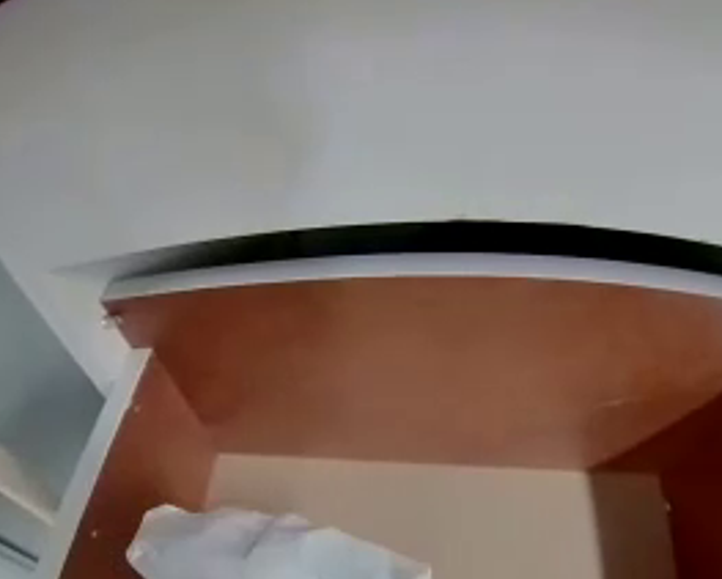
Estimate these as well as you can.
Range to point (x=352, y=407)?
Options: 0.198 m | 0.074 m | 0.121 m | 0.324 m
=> 0.198 m
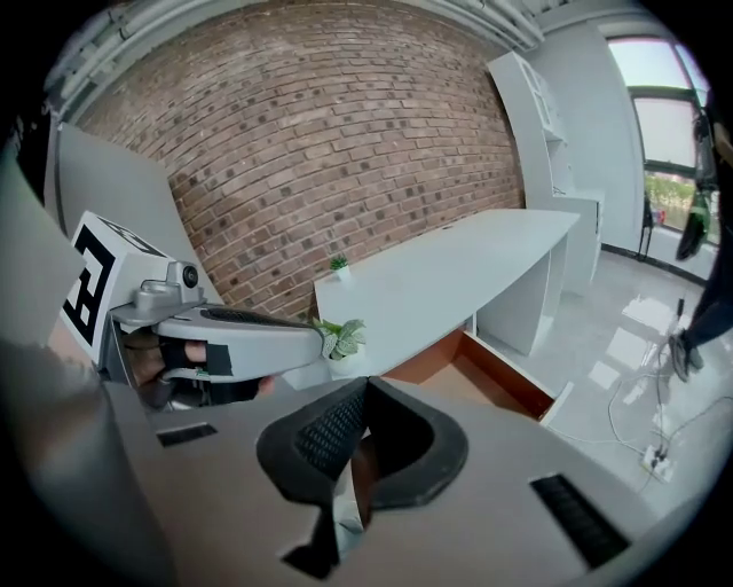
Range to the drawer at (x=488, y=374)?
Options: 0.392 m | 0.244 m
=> 0.392 m
